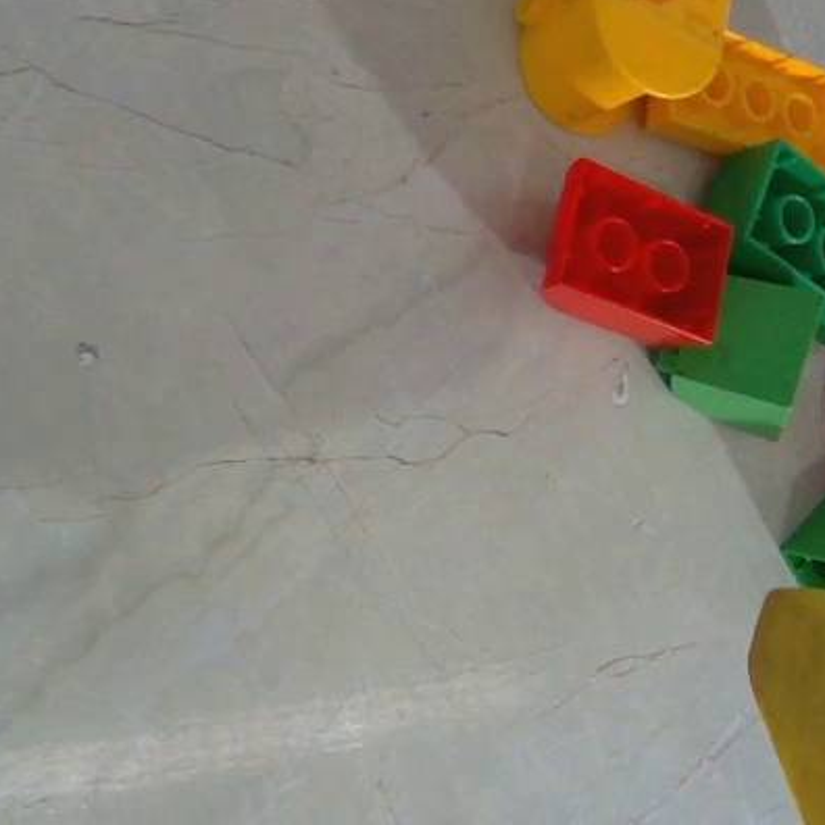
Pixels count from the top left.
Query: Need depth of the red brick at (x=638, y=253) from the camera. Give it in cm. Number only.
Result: 19.6
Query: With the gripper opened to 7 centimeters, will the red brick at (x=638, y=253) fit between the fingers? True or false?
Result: true
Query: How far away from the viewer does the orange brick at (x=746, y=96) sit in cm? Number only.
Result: 22.9
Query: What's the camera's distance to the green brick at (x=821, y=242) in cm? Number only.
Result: 22.6
